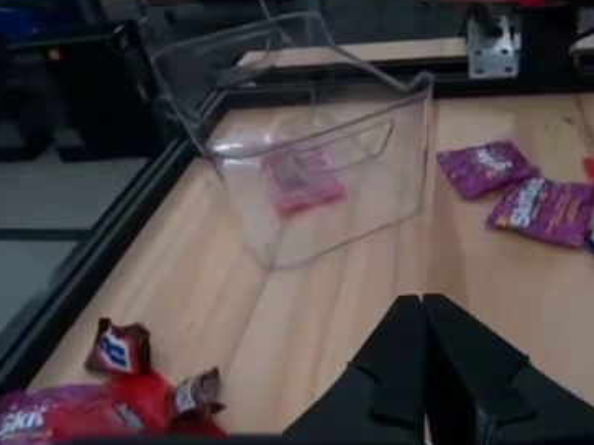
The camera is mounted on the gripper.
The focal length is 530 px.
Suppose the frame were flipped horizontally; would the small dark brown sweet at (118,355) then be rightward of the purple packet at (486,166)?
(a) yes (b) no
Answer:
a
After a quarter turn clockwise of the image, which of the purple packet at (486,166) or the small dark brown sweet at (118,355) lies closer to the left edge?
(a) the purple packet (b) the small dark brown sweet
Answer:
b
Making a two-panel strip of the purple packet at (486,166) and the small dark brown sweet at (118,355) arranged as they are in the photo, which panel goes on the left, the purple packet at (486,166) or the small dark brown sweet at (118,355)?
(a) the small dark brown sweet (b) the purple packet
Answer:
a
